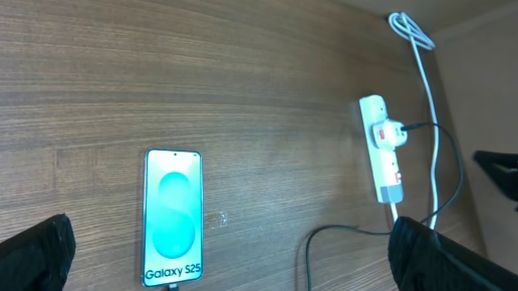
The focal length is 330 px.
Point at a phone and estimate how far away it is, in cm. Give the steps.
Location: (172, 208)
Opposite edges: (144, 218), (202, 218)
Apparent size = 202 - 144 = 58 px
Physical size ≈ 6.8 cm
Depth = focal length · physical size / apparent size = 330 · 6.8 / 58 = 38.7 cm
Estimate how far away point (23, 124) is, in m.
0.311
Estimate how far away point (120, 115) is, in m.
0.367
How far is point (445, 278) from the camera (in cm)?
7.2
